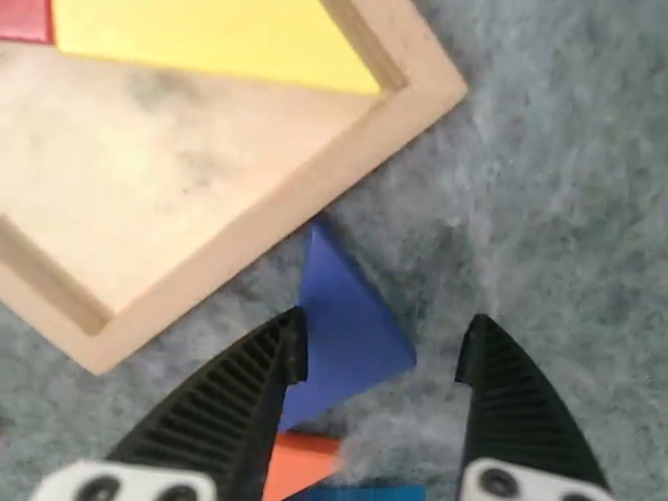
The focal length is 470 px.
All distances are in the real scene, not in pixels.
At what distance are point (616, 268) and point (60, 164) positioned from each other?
0.158 meters

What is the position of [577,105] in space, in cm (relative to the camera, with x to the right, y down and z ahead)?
(6.4, -3.6, 12.2)

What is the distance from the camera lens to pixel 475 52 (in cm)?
11.6

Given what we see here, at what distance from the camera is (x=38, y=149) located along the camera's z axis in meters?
0.123

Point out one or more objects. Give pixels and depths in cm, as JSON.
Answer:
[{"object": "dark blue triangle", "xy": [344, 325], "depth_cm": 13.7}]

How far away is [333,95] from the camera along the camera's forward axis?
0.119m

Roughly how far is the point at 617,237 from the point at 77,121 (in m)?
0.149

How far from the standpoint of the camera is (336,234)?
13.4 cm

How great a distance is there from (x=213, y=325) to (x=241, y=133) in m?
0.059

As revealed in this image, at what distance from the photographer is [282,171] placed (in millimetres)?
126

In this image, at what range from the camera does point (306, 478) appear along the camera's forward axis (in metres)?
0.156

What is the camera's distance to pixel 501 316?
0.145m

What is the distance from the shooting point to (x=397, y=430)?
0.530 ft

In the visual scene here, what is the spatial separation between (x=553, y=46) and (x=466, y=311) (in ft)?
0.247

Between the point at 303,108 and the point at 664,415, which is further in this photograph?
the point at 664,415

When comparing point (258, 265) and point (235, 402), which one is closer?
point (235, 402)

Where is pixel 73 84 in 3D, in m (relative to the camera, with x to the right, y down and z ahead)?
(-0.063, -0.040, 0.117)
